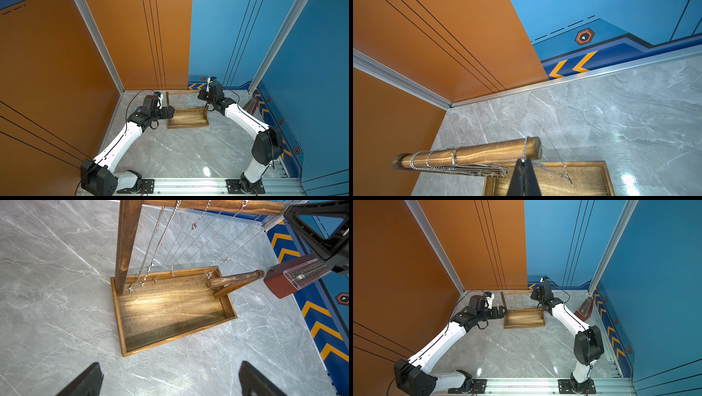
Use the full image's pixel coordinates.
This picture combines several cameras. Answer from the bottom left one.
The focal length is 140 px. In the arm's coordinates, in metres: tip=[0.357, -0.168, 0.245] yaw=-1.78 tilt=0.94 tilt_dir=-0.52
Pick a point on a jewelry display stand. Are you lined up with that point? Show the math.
Jewelry display stand: pixel (170, 309)
Going straight down, the gripper lands at: (127, 360)
Error right in the image ≈ 0.092 m
Error up in the image ≈ 0.107 m
Image right, in the arm's axes = (cos(yaw), sin(yaw)) = (cos(-1.78), sin(-1.78)) = (-0.208, -0.978)
Image up, in the arm's axes = (-sin(yaw), cos(yaw)) = (0.978, -0.208)
Move = error right × image right + error up × image up = 0.092 × (-0.208, -0.978) + 0.107 × (0.978, -0.208) = (0.086, -0.112) m
Goal = tip + move = (0.357, -0.168) + (0.086, -0.112) = (0.443, -0.280) m
Distance to move = √(0.086² + (-0.112)²) = 0.141 m
Lined up (within 0.02 m)? 0.141 ≥ 0.02, so no
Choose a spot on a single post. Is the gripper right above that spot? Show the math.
Single post: pixel (127, 236)
Going straight down, the gripper lands at: (127, 360)
Error right in the image ≈ -0.038 m
Error up in the image ≈ 0.122 m
Image right, in the arm's axes = (cos(yaw), sin(yaw)) = (cos(-1.78), sin(-1.78)) = (-0.208, -0.978)
Image up, in the arm's axes = (-sin(yaw), cos(yaw)) = (0.978, -0.208)
Move = error right × image right + error up × image up = -0.038 × (-0.208, -0.978) + 0.122 × (0.978, -0.208) = (0.127, 0.012) m
Goal = tip + move = (0.357, -0.168) + (0.127, 0.012) = (0.484, -0.156) m
Distance to move = √(0.127² + 0.012²) = 0.128 m
Lined up (within 0.02 m)? 0.128 ≥ 0.02, so no
